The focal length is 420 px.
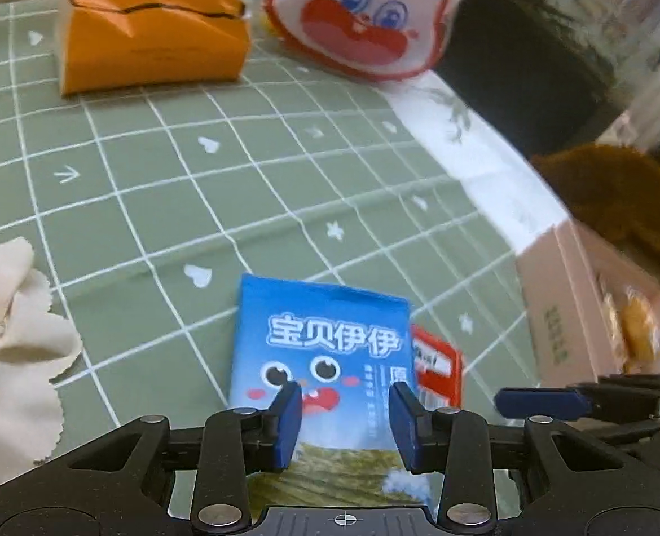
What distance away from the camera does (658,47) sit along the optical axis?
4.220ft

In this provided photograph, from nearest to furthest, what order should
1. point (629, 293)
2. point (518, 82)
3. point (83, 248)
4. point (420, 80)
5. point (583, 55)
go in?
point (83, 248) < point (629, 293) < point (420, 80) < point (583, 55) < point (518, 82)

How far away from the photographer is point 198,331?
19.4 cm

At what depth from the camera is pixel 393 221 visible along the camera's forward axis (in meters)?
0.310

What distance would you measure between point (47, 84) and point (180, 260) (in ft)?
0.627

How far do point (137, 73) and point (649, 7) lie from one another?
366.6 centimetres

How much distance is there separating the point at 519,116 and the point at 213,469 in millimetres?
2119

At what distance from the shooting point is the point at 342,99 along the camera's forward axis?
384 millimetres

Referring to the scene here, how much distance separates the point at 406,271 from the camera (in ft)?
0.928

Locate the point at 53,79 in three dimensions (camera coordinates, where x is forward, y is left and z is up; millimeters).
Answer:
(245, 209, 145)

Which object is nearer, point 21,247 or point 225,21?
point 21,247

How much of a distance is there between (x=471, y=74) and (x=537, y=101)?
1.279ft

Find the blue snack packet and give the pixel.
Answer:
(323,353)

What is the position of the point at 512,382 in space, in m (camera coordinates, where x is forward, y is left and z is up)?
(0.268, -0.127, -0.079)

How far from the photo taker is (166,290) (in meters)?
0.199

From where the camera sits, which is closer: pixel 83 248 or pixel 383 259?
pixel 83 248

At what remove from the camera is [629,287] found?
36.2 cm

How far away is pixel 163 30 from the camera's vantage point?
0.247 meters
